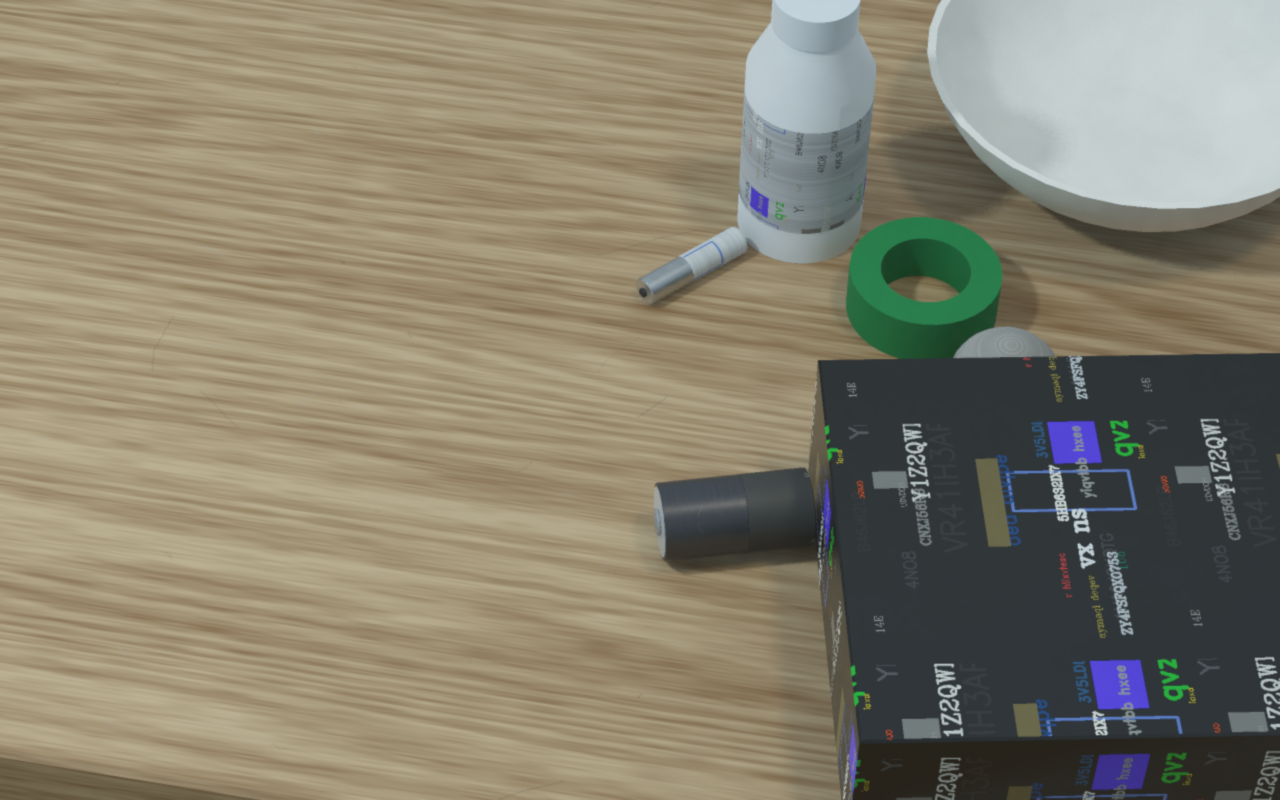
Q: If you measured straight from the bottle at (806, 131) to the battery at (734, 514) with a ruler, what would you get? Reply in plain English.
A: Around 14.8cm, point to point.
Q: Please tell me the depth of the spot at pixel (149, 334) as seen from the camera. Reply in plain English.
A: I'd estimate 100.9cm.
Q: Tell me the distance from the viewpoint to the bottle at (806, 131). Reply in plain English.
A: 99.1cm from the camera.
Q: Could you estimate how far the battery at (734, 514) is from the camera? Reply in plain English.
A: That's 92.7cm.
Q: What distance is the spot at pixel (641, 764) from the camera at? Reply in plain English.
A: Its depth is about 88.7cm.
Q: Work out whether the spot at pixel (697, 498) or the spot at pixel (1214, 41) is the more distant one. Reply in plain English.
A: The spot at pixel (1214, 41) is farther.
